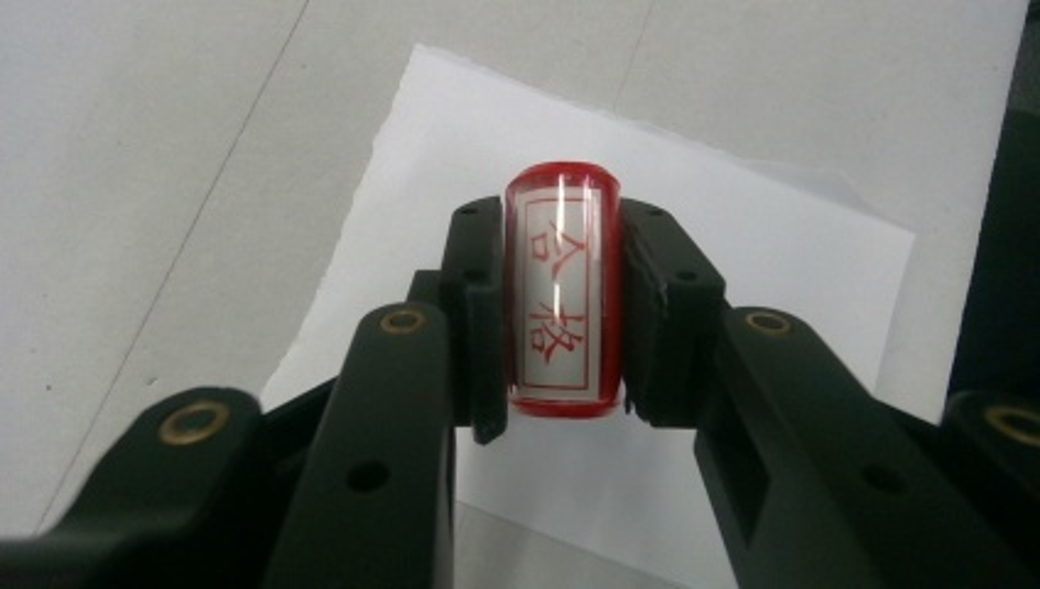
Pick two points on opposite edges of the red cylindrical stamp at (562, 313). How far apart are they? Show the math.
Actual span ≈ 4.8 cm
Endpoints: (562, 163), (562, 415)
Span in the image = 415 − 163 = 252 px
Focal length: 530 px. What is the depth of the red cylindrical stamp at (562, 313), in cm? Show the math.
Depth = focal length × actual span ÷ span in the image = 530 × 4.8 ÷ 252 = 10.1 cm
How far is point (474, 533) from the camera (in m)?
0.128
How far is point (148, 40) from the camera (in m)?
0.144
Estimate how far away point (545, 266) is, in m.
0.100
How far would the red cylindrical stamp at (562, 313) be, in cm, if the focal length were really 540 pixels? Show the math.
Depth = focal length × actual span ÷ span in the image = 540 × 4.8 ÷ 252 = 10.3 cm
